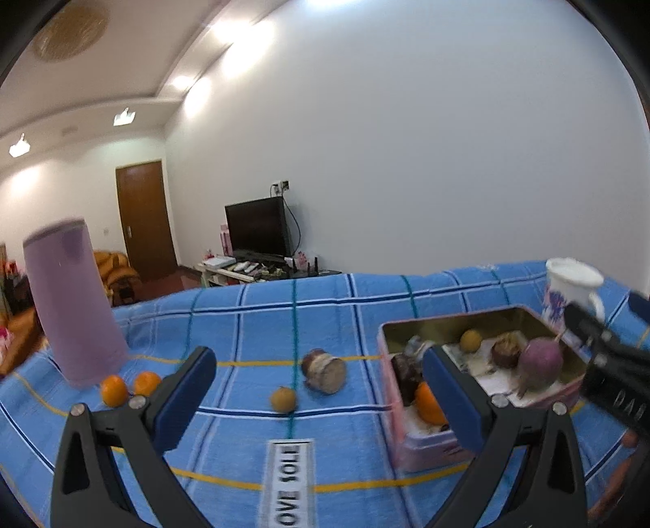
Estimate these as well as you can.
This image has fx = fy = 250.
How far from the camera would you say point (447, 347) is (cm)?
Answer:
25.7 cm
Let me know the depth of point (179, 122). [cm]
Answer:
279.6 cm
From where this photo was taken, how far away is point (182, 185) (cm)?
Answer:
312.3 cm
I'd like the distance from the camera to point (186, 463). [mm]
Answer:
142 mm
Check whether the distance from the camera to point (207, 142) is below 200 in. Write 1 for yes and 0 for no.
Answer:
1
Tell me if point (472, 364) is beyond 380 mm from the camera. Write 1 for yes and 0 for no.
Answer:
0
